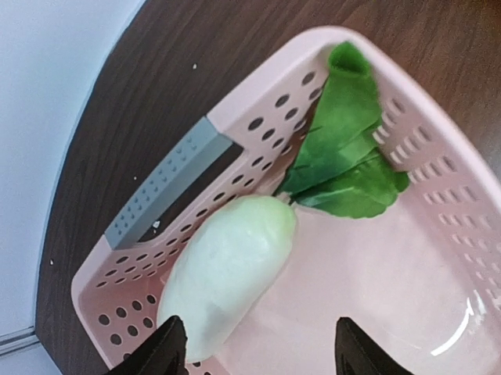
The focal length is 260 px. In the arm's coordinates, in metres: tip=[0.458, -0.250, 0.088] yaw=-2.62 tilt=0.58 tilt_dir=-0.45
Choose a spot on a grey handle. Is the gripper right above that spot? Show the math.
Grey handle: at (168, 187)
Going straight down, the gripper lands at: (300, 281)
Error right in the picture ≈ -0.038 m
Error up in the picture ≈ 0.056 m
Picture right, in the arm's axes = (cos(yaw), sin(yaw)) = (cos(-2.62), sin(-2.62)) = (-0.867, -0.498)
Picture up, in the arm's axes = (-sin(yaw), cos(yaw)) = (0.498, -0.867)
Move = error right × picture right + error up × picture up = -0.038 × (-0.867, -0.498) + 0.056 × (0.498, -0.867) = (0.061, -0.030) m
New position = tip + move = (0.458, -0.250) + (0.061, -0.030) = (0.519, -0.280) m
Length of the move = √(0.061² + (-0.030)²) = 0.068 m
Lined up (within 0.02 m)? 0.068 ≥ 0.02, so no
